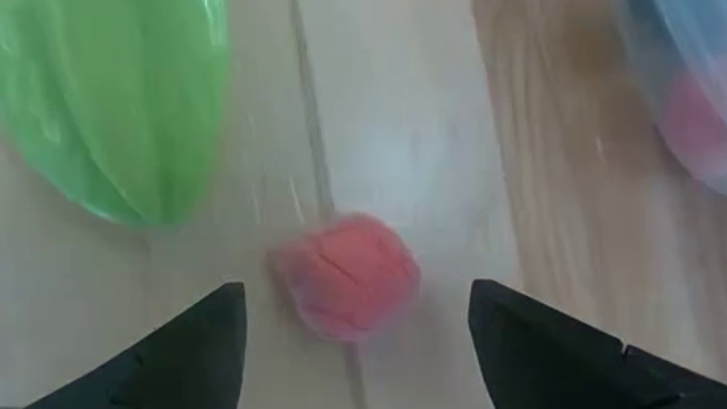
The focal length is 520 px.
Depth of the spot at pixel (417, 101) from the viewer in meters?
0.130
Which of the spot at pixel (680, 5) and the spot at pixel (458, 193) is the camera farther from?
spot at pixel (458, 193)
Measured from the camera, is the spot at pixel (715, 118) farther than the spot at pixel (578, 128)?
No
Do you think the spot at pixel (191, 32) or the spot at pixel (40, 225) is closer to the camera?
spot at pixel (191, 32)
